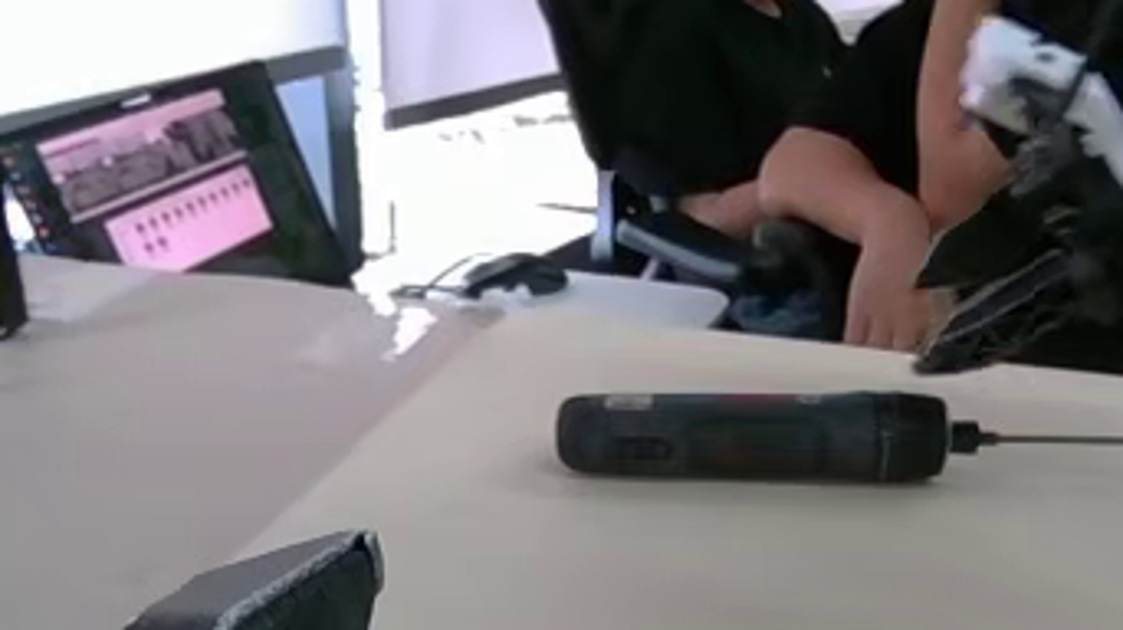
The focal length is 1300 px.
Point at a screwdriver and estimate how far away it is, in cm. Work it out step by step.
Pixel: (612, 434)
Opposite edges: (857, 395), (857, 480)
Size in pixels = 480 − 395 = 85 px
Real size ≈ 3.8 cm
Depth = focal length × real size / size in pixels = 1300 × 3.8 / 85 = 58.1 cm
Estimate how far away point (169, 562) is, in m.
0.49
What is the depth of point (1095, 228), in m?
0.50
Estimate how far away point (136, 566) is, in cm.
48.4
